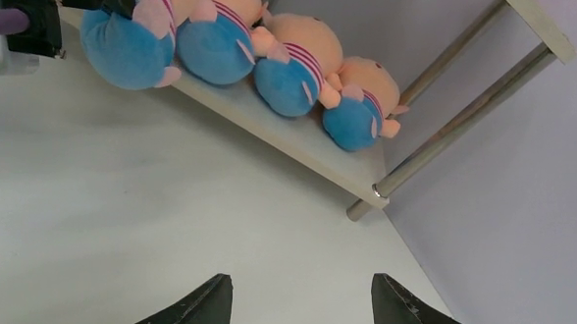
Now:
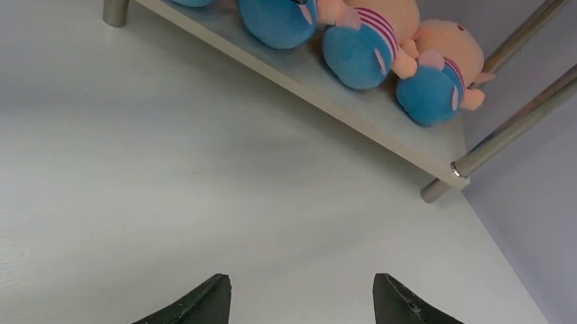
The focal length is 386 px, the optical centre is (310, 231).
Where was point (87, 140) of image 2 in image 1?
[14, 159]
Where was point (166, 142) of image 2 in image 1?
[99, 162]
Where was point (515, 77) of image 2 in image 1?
[426, 110]
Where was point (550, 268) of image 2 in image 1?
[461, 278]
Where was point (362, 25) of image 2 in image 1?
[291, 59]
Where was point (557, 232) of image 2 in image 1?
[465, 245]
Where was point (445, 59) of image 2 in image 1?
[365, 92]
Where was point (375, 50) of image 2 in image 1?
[302, 82]
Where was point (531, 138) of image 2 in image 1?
[440, 164]
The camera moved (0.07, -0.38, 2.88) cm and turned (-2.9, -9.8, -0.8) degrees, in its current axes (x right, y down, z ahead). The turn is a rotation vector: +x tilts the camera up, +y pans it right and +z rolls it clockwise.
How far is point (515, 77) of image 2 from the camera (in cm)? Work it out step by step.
Same point in image 1: (426, 110)
Lens distortion: small
With the camera's turn undone = (426, 110) rotated by (2.9, 9.8, 0.8) degrees = (508, 81)
Disparity in x = 508 - 515 = -7 px, too small to triangulate
Depth by eye ~ 55.9 cm
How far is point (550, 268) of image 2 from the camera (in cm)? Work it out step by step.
Same point in image 1: (461, 278)
Lens distortion: small
With the camera's turn undone = (461, 278) rotated by (2.9, 9.8, 0.8) degrees = (542, 264)
Disparity in x = 542 - 550 = -8 px, too small to triangulate
Depth by eye ~ 57.7 cm
